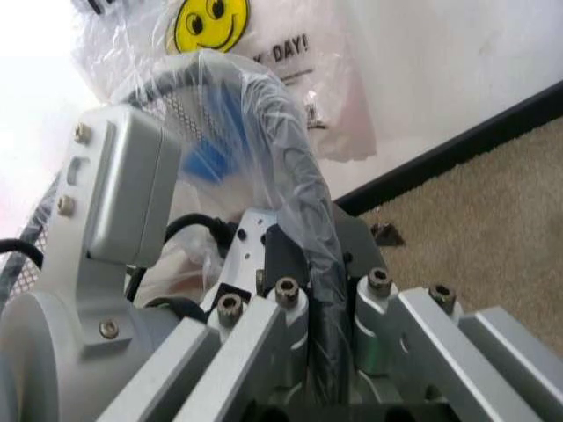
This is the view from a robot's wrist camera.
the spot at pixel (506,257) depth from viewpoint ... 41.4 cm.
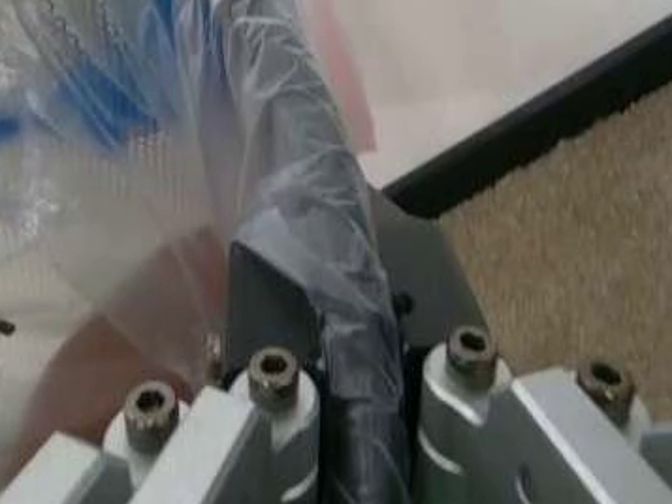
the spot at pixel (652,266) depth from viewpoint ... 49.1 cm.
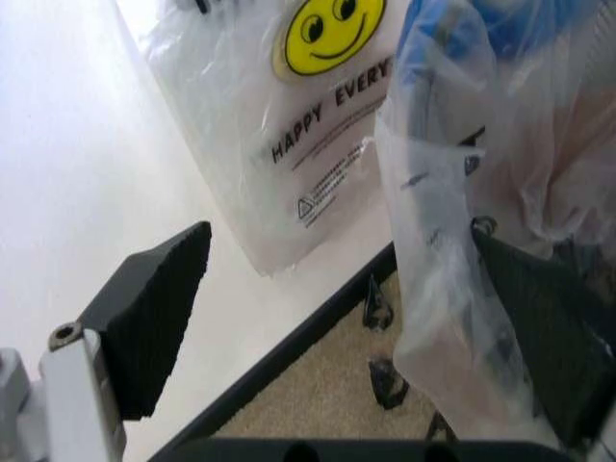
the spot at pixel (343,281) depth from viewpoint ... 55.0 cm.
